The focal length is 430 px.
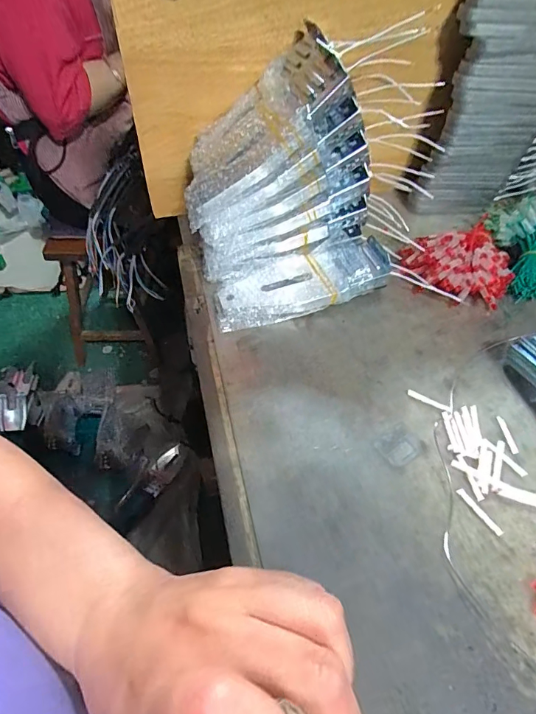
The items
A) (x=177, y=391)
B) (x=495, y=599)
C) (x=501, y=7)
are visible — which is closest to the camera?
(x=495, y=599)

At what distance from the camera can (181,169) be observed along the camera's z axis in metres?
0.51

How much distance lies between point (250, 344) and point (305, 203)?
152 mm

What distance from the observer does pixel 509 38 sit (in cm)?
41.3

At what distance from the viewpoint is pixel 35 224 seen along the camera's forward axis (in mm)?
1753

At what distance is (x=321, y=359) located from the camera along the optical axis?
0.41 metres

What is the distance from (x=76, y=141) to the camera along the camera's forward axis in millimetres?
847

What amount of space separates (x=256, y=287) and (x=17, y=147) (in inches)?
30.88

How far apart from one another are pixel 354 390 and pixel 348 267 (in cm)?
13.3

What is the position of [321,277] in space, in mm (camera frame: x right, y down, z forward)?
(56, -83, 442)

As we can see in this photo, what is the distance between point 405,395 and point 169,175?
373 mm

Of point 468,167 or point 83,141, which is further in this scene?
point 83,141

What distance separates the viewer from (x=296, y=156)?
0.39 meters

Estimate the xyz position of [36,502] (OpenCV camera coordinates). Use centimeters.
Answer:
(-13.8, 8.7, 25.5)

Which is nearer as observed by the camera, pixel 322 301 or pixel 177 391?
pixel 322 301

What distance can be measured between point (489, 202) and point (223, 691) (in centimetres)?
59.3

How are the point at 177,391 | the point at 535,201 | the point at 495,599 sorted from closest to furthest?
the point at 495,599, the point at 535,201, the point at 177,391

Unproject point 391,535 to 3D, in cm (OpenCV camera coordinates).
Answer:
(8.9, 12.7, 30.4)

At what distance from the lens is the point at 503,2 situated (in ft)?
1.30

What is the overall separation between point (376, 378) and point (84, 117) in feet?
2.53

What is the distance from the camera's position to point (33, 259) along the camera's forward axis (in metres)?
1.71

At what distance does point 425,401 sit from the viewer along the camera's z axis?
0.37m
